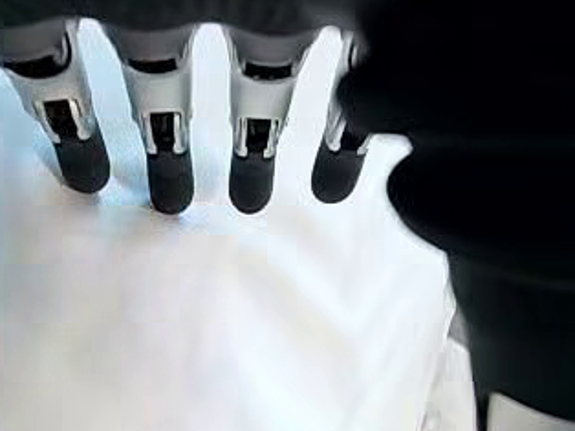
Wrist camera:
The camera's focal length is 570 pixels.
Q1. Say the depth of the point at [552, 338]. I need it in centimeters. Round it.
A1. Approximately 7 centimeters.

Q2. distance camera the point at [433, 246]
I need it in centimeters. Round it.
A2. Approximately 8 centimeters.

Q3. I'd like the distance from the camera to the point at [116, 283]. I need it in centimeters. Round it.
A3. Approximately 15 centimeters.

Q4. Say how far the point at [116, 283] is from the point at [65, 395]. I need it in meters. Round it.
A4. Approximately 0.03 meters.

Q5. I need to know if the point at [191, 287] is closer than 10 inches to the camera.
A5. Yep.

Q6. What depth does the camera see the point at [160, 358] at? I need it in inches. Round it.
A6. Approximately 6 inches.

